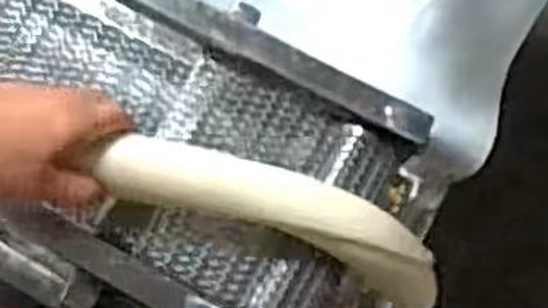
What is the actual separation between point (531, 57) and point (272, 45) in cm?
96.0

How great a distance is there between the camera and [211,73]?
71.6 centimetres

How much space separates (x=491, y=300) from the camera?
144.3 centimetres

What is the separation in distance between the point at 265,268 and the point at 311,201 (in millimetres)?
62

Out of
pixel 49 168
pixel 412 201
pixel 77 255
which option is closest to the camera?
pixel 49 168

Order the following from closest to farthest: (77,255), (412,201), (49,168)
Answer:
(49,168) → (77,255) → (412,201)

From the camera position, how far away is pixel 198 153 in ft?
2.143

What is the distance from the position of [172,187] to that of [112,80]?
12.1 centimetres

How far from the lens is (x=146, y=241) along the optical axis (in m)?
0.670

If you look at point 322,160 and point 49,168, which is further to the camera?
point 322,160

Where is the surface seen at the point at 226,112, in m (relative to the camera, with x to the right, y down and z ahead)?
(-0.036, -0.032, 0.719)

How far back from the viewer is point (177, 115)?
28.28 inches

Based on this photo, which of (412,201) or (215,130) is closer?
(215,130)

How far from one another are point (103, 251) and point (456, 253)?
0.929 meters

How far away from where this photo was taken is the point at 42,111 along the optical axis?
1.961 ft

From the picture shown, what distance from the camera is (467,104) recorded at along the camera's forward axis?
0.856 metres

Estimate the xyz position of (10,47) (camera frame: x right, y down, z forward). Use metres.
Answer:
(-0.203, -0.082, 0.704)

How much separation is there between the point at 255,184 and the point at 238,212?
0.023m

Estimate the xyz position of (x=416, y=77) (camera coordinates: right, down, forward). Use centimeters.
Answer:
(12.6, -6.9, 86.4)

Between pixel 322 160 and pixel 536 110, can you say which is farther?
pixel 536 110

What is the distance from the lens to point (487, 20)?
84.6 cm

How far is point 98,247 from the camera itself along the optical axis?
660mm

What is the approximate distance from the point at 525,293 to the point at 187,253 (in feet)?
2.873
